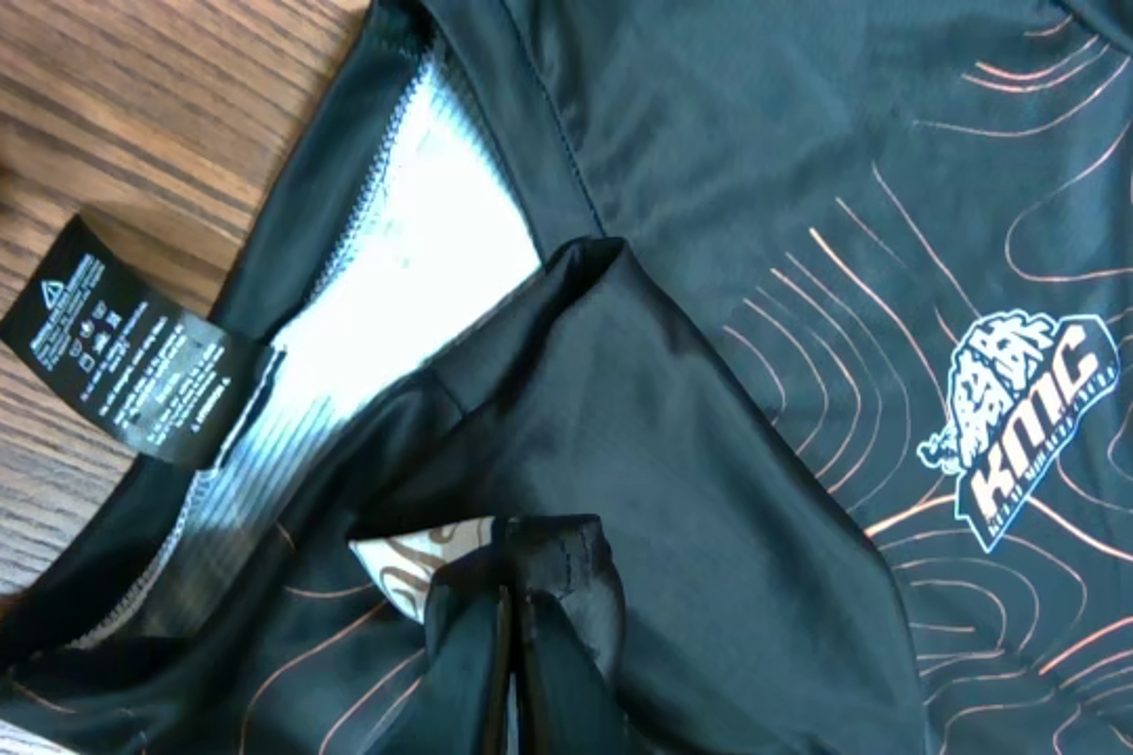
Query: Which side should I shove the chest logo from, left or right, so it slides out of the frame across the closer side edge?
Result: Left
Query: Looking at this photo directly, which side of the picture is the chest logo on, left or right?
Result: Right
